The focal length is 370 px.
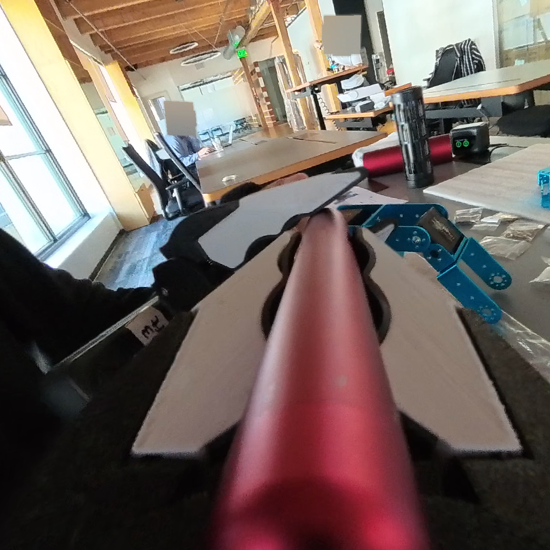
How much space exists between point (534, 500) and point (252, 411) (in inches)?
1.77

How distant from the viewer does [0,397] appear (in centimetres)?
31.9

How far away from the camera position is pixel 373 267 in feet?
0.348

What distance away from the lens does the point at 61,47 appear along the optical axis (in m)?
4.507

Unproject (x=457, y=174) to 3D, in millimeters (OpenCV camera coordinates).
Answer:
(368, -201, 698)

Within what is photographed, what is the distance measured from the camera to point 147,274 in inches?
131.97

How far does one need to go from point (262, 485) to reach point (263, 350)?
37 mm

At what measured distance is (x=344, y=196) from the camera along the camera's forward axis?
780mm

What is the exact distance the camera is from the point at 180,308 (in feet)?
0.816

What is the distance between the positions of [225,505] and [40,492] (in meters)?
0.031

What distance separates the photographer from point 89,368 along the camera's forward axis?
0.637 ft

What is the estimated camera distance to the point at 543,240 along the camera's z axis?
1.295 ft

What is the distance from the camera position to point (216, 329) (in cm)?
9.1

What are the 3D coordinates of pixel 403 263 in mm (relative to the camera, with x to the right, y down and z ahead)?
(39, -3, 108)

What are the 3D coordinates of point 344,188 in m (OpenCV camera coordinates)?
(0.032, -0.038, 0.160)
